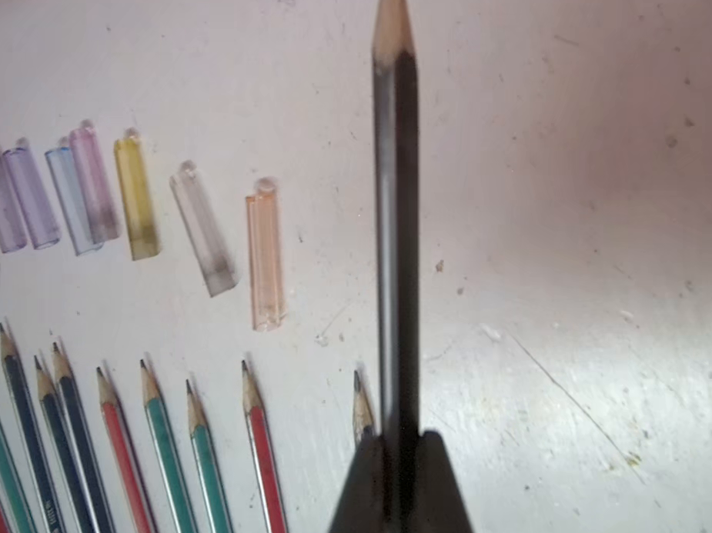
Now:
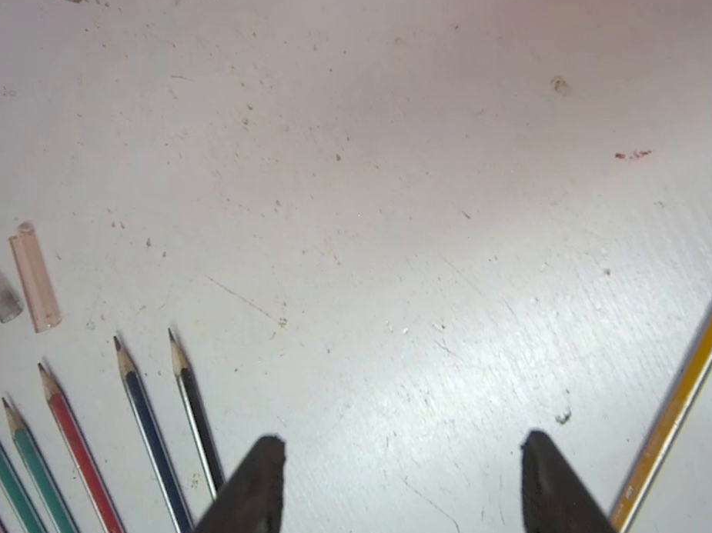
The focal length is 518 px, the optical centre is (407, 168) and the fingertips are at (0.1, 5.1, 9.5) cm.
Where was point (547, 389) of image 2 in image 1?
out of view
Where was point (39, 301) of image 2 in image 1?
[262, 286]
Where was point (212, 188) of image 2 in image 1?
[574, 225]
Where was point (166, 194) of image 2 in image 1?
[488, 210]
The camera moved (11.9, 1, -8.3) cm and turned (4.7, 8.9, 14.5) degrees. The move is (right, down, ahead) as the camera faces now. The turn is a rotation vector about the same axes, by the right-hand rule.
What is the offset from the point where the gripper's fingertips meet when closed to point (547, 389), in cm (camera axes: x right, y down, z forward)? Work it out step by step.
In image 1: out of view, so can't triangulate
Depth by eye ≈ 21.3 cm
Right of the camera ≈ 5.8 cm
Down from the camera ≈ 8.5 cm
From the fingertips = (right, down, depth) - fingertips = (5.8, 8.5, 21.3) - (0.1, 5.1, 9.5) = (5.7, 3.4, 11.8) cm
If I closed now, would that point be between the fingertips? no
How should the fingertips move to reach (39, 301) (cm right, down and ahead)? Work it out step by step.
In image 1: (262, 286)
Lens distortion: small
Corrected for the turn = (262, 286) rotated by (-4.7, -8.9, -14.5) degrees = (210, 385)
Parallax in x = 210 - 39 = 171 px
Pixels from centre = 210 - 407 = -197 px
Depth = (focal length × move right - pixels from centre × move ahead) / parallax = (518 × 11.9 - (-197) × (-8.3)) / 171 = (6164.2 - 1635.1) / 171 = 4529.1 / 171 = 26.5 cm
Right of the camera ≈ -18.9 cm
Down from the camera ≈ 6.4 cm
From the fingertips = (right, down, depth) - fingertips = (-18.9, 6.4, 26.5) - (0.1, 5.1, 9.5) = (-19.0, 1.3, 17.0) cm
If I closed now, would that point be between the fingertips? no
